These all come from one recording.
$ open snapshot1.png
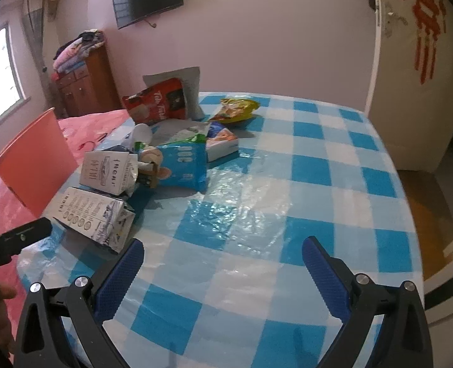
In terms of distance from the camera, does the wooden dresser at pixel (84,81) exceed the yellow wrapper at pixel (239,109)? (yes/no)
yes
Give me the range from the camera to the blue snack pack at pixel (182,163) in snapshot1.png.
The blue snack pack at pixel (182,163) in snapshot1.png sits about 24.5 cm away.
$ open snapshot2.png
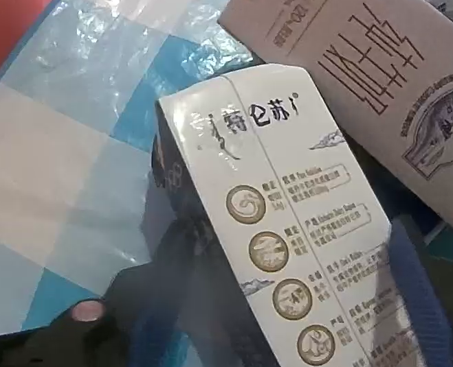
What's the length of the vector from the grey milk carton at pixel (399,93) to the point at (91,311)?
Somewhere around 10.4 cm.
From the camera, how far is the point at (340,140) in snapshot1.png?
31.4 cm.
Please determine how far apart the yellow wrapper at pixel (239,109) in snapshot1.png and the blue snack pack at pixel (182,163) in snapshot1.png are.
Close to 18.3 cm.
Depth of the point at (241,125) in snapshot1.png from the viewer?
The point at (241,125) in snapshot1.png sits about 36.8 cm away.
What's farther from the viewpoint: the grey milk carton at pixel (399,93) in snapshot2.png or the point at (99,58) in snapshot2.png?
I think the point at (99,58) in snapshot2.png.
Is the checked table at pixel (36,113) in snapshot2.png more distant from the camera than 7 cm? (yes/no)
yes
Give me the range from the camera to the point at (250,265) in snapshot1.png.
It's 18.1 cm away.
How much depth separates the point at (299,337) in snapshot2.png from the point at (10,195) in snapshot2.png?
5.0 cm.
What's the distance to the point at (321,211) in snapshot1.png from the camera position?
21.6 cm.
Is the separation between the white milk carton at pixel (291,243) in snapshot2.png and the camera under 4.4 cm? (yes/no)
no
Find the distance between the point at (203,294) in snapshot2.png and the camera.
Maybe 14.3 cm.
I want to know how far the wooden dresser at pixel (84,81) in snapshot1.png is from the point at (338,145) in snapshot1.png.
roughly 227.5 cm
